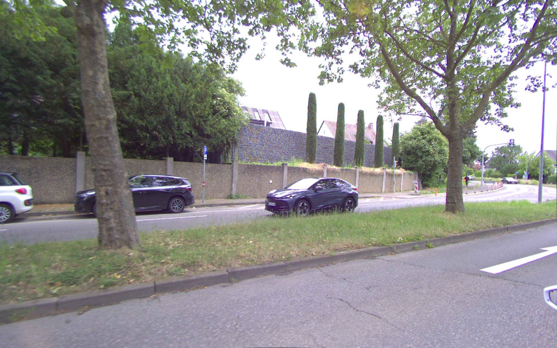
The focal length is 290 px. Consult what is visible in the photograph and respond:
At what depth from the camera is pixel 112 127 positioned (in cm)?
447

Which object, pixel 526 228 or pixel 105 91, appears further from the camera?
pixel 526 228

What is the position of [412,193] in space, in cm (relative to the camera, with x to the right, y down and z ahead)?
(1202, 154, 2597)

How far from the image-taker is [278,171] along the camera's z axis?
20093mm

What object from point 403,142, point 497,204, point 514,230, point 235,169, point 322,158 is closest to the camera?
point 514,230

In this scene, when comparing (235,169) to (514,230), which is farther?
(235,169)

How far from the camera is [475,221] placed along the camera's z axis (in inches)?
341

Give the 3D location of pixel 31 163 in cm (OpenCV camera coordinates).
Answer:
(-1074, -54, 1233)

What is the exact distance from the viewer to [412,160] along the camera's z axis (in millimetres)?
33608

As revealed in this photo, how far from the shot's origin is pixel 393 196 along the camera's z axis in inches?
920

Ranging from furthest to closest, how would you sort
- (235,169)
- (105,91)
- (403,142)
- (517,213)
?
(403,142) → (235,169) → (517,213) → (105,91)

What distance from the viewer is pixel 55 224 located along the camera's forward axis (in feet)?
27.4

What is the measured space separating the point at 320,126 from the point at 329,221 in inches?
2223

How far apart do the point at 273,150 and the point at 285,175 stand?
376 centimetres

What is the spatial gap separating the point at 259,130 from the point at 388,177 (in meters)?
14.3

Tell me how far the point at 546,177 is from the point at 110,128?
104m

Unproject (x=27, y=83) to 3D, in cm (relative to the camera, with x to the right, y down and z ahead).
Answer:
(-1084, -381, 1221)

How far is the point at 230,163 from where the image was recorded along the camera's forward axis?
17.8 meters

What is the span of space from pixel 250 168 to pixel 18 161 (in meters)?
11.3

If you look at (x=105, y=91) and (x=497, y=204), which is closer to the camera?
(x=105, y=91)

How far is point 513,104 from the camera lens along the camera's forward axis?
42.7ft

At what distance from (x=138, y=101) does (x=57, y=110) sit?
3.34m

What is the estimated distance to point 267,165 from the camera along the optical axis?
64.2 ft
